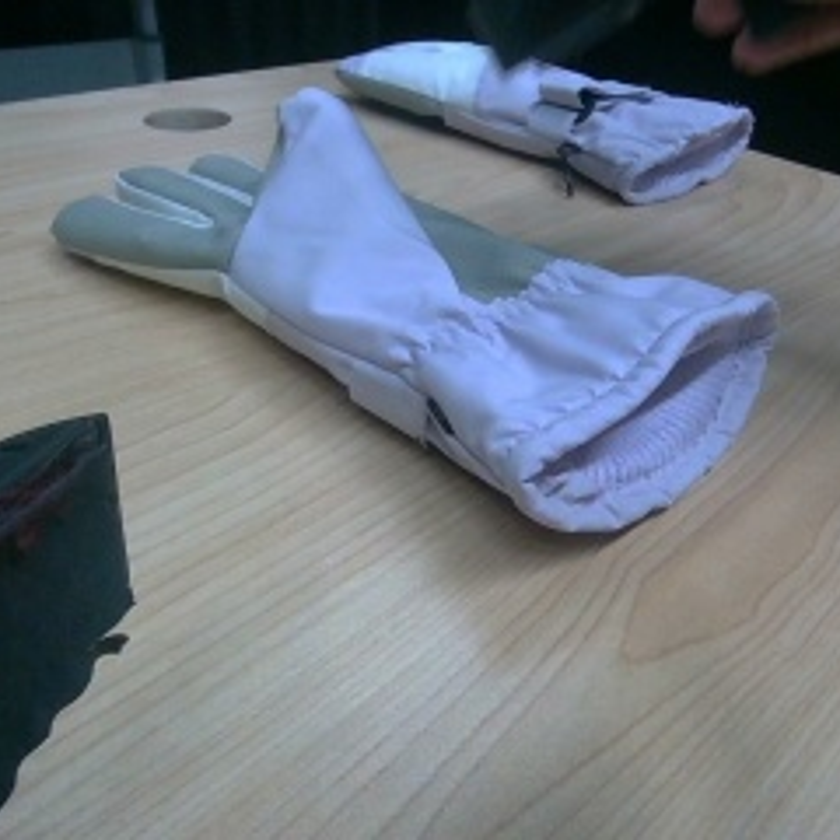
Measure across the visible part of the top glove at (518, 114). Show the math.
Physical size ≈ 24.1 cm
Opposite edges: (336, 71), (728, 165)
Size in pixels = sqrt((728 - 336)^2 + (165 - 71)^2) = 403 px
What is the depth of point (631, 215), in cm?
35.8
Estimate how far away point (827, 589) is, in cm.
17.3
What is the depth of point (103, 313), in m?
0.255
